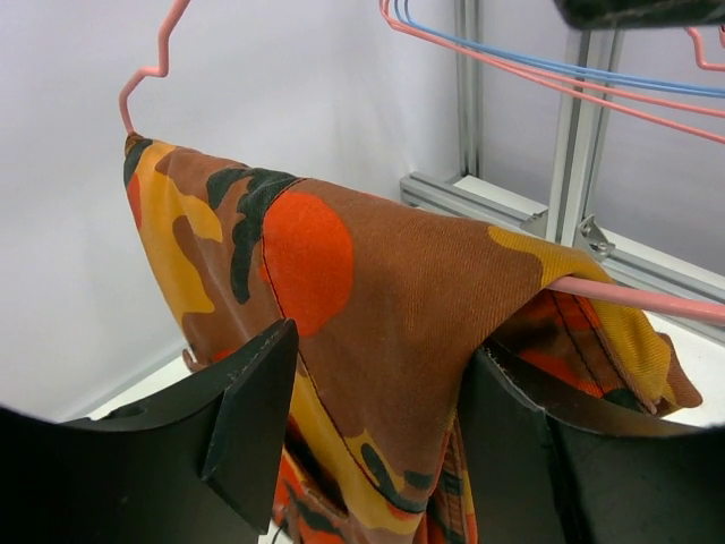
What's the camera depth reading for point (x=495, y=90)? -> Approximately 72.6 centimeters
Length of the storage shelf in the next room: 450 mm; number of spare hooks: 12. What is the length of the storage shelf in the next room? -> The storage shelf in the next room is 450 mm long.
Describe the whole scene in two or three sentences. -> A piece of camouflage-patterned fabric in brown, orange, yellow and dark green is draped over a pink hanger, with dark gripper fingers at the bottom of the view. More pink and blue wire-like hangers are visible at the upper right. Behind them are pale panels and a silver metal frame.
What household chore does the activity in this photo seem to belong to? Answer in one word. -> Laundry
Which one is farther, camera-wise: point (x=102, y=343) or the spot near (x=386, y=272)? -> Point (x=102, y=343)
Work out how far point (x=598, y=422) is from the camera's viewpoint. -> Approximately 6.4 centimeters
